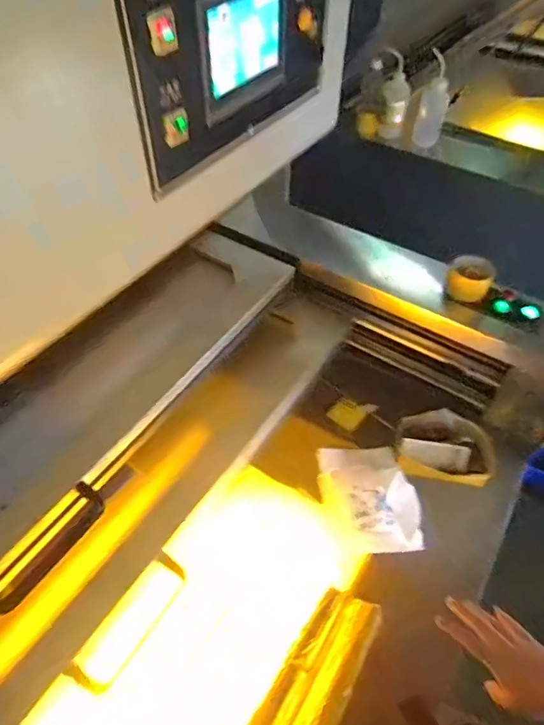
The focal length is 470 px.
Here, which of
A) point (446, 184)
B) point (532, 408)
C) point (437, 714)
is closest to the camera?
point (437, 714)

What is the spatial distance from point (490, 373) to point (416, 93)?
0.817 m

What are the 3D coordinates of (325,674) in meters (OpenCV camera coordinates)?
(0.076, 0.447, 0.670)

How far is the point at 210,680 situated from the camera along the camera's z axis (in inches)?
30.61

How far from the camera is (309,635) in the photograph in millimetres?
735

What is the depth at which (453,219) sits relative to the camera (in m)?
1.516

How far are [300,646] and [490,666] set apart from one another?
0.271 metres

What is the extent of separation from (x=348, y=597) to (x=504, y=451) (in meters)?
0.494

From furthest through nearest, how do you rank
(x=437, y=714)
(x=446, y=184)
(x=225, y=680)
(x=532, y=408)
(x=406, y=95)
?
(x=446, y=184), (x=406, y=95), (x=532, y=408), (x=225, y=680), (x=437, y=714)

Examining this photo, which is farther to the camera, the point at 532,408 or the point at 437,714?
the point at 532,408

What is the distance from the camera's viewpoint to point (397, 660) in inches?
26.70

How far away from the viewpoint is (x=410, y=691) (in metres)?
0.657

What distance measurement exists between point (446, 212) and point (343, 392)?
2.552 feet

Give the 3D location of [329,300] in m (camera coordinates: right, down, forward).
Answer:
(0.128, -0.138, 1.041)

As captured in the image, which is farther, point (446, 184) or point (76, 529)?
point (446, 184)

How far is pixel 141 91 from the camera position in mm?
511

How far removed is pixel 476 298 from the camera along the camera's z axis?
931 millimetres

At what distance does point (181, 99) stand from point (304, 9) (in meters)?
0.275

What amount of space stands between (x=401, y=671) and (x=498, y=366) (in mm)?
568

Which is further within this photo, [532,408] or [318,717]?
[532,408]

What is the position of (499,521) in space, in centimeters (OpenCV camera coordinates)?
(50.6, 35.3, 104.1)

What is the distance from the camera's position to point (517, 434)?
0.979 m

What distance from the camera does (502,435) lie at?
3.275ft
